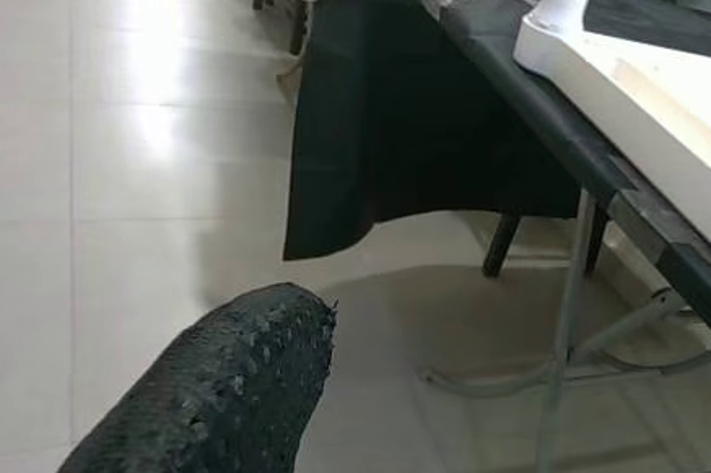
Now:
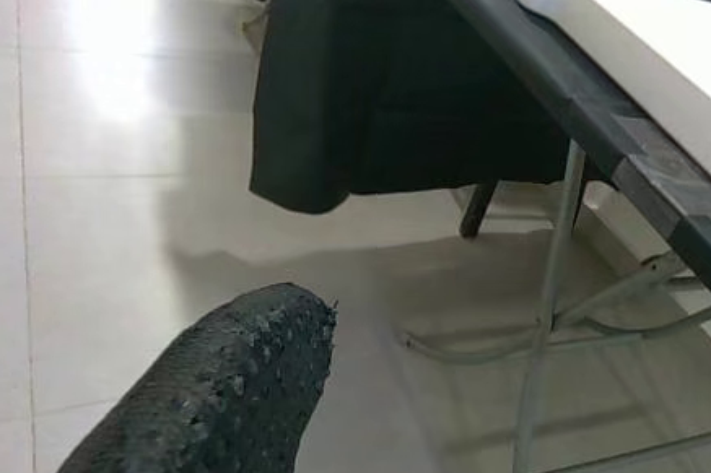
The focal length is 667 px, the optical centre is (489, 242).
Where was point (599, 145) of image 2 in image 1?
[596, 182]
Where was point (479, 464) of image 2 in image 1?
out of view
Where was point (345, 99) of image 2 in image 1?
[371, 145]
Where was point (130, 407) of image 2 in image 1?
on the gripper
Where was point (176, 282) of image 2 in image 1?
hidden
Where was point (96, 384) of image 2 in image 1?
hidden
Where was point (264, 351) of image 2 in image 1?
on the gripper
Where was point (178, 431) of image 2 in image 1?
on the gripper
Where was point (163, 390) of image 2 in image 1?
on the gripper
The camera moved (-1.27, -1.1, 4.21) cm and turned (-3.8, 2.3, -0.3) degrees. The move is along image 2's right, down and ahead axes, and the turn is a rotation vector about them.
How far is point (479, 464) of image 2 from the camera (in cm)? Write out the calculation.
Match in image 1: out of view, so can't triangulate
Depth by eye: about 99.5 cm
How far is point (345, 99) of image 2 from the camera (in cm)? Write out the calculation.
Match in image 1: (371, 145)
Lens distortion: small
Corrected for the turn = (371, 145) rotated by (3.8, -2.3, 0.3) degrees = (342, 98)
Disparity in x = 342 - 345 = -3 px, too small to triangulate
Depth by eye: about 90.0 cm
